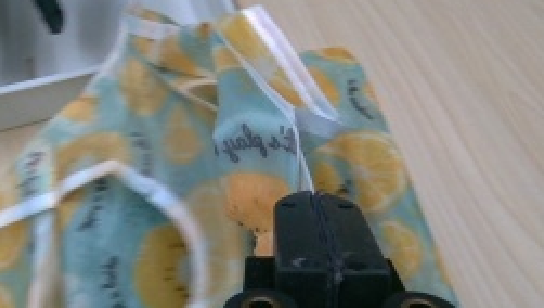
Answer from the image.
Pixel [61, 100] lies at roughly 28.4 centimeters from the camera.
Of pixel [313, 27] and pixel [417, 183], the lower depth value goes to pixel [417, 183].
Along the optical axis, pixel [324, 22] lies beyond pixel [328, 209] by 24.8 centimeters.
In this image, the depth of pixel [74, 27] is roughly 34.5 centimeters.
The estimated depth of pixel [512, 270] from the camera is 25.3 centimeters.
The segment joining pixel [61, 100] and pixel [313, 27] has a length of 18.0 centimeters.
